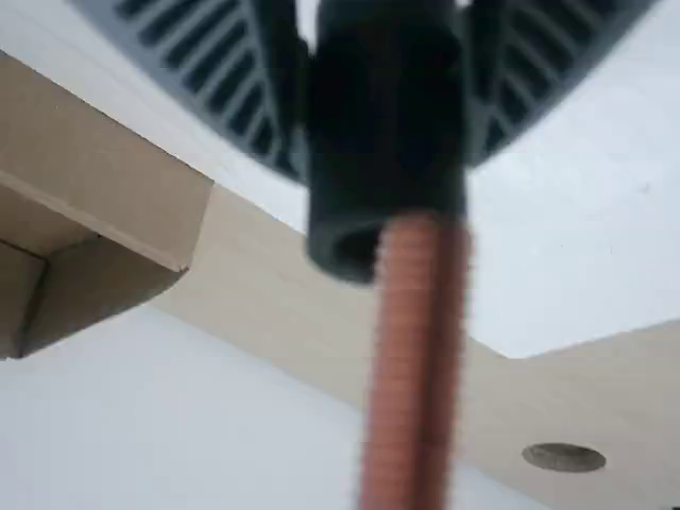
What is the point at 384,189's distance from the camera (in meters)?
0.12

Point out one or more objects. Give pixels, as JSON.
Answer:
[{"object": "black sleeve", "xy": [388, 139]}]

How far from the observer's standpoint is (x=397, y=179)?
11.8 centimetres

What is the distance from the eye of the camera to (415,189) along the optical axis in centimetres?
11.7
